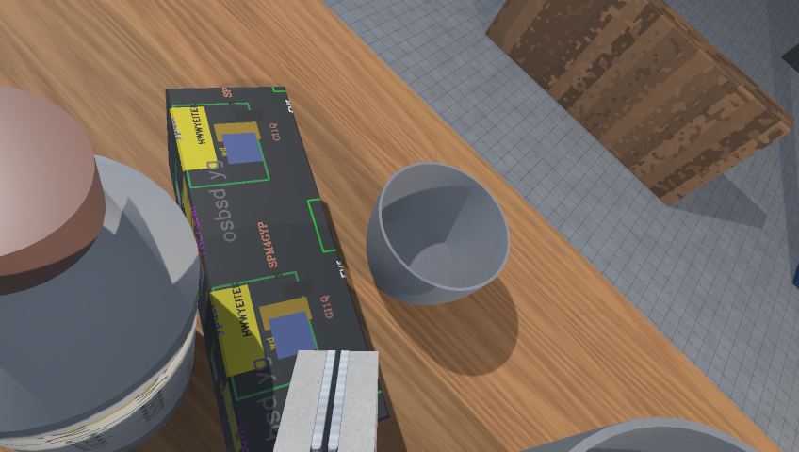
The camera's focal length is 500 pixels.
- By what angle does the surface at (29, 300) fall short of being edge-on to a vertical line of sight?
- ~35 degrees
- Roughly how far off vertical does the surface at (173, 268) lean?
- ~35 degrees
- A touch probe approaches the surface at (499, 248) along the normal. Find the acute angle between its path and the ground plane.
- ~2 degrees
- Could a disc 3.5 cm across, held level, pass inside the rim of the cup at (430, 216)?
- yes
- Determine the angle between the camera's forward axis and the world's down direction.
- ~35 degrees
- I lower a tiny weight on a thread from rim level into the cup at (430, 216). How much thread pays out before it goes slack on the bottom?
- ~3.8 cm
